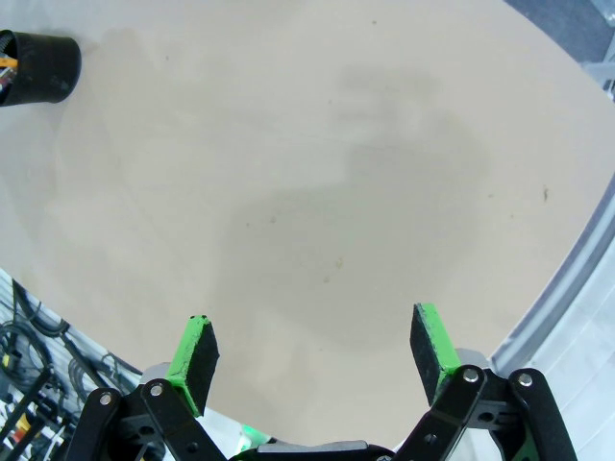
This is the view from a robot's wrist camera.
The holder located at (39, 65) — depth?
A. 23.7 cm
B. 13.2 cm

A.

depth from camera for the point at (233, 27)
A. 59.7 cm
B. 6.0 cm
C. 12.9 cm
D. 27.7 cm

D.

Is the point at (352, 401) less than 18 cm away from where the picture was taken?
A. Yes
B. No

B.

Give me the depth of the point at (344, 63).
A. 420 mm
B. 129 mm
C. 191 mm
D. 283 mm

D.

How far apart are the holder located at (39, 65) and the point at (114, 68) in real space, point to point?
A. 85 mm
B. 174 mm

A.

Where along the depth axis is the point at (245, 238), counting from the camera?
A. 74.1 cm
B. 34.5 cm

B.

